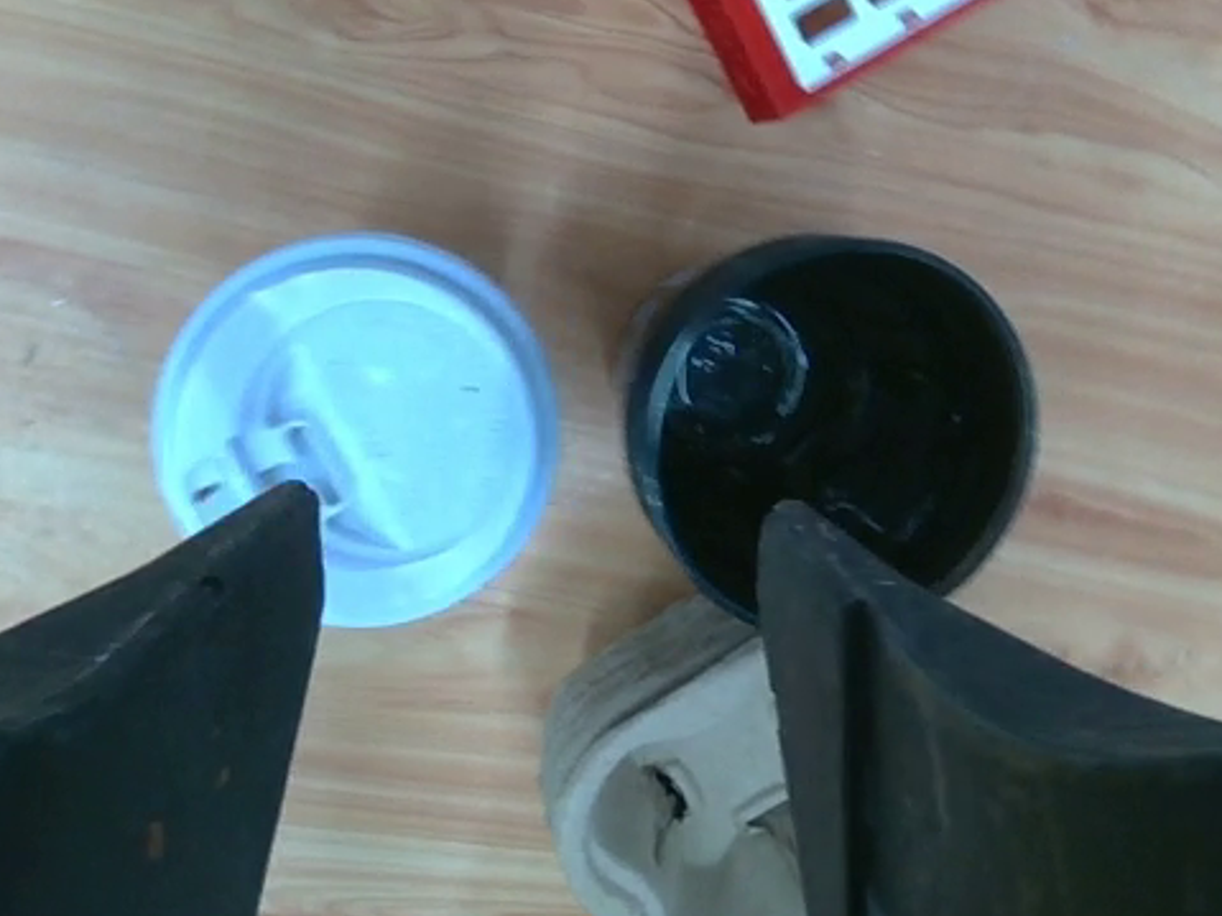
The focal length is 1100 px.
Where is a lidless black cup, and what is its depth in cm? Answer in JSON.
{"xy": [827, 384], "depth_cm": 31.2}
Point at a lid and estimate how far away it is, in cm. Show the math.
Pixel: (355, 381)
Opposite edges: (193, 316), (533, 529)
Apparent size = sqrt((533 - 193)**2 + (529 - 316)**2) = 401 px
Physical size ~ 8.7 cm
Distance = focal length * physical size / apparent size = 1100 * 8.7 / 401 = 23.9 cm
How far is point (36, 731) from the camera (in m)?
0.073
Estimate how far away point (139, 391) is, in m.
0.329
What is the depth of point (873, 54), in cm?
30.8
